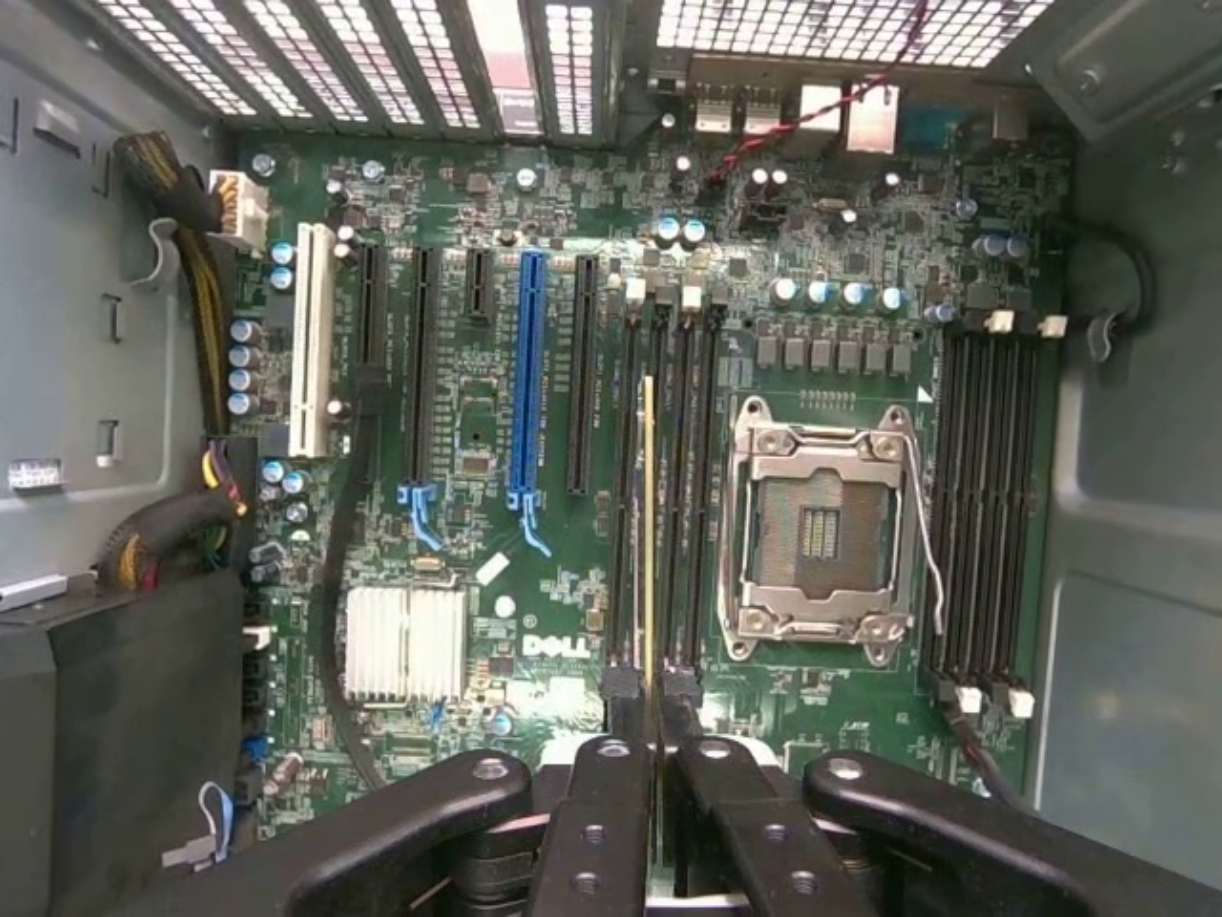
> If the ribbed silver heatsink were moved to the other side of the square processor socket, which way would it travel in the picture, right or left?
Right
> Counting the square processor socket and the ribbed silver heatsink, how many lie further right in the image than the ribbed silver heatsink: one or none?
One
